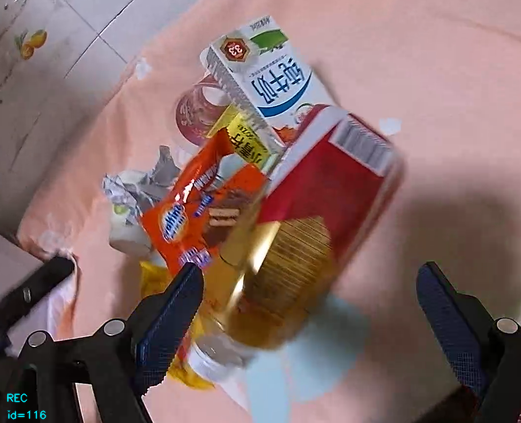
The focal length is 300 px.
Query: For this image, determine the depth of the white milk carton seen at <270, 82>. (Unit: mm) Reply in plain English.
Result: The range from the camera to the white milk carton seen at <270, 82> is 227 mm.
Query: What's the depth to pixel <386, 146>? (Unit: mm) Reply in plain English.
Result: The camera is separated from pixel <386, 146> by 155 mm.
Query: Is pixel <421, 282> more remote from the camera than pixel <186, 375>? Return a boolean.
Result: False
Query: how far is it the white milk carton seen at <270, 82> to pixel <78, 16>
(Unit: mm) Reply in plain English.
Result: The real-world distance between the white milk carton seen at <270, 82> and pixel <78, 16> is approximately 407 mm.
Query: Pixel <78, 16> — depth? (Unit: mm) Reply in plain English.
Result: From where the picture was taken, pixel <78, 16> is about 358 mm away.
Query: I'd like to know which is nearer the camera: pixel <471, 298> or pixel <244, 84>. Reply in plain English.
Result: For pixel <471, 298> versus pixel <244, 84>, closer to the camera is pixel <471, 298>.
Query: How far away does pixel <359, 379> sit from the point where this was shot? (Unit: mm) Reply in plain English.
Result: Looking through the camera, pixel <359, 379> is about 146 mm away.
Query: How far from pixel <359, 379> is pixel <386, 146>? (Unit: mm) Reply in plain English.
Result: Taking depth into account, pixel <386, 146> and pixel <359, 379> are 135 mm apart.
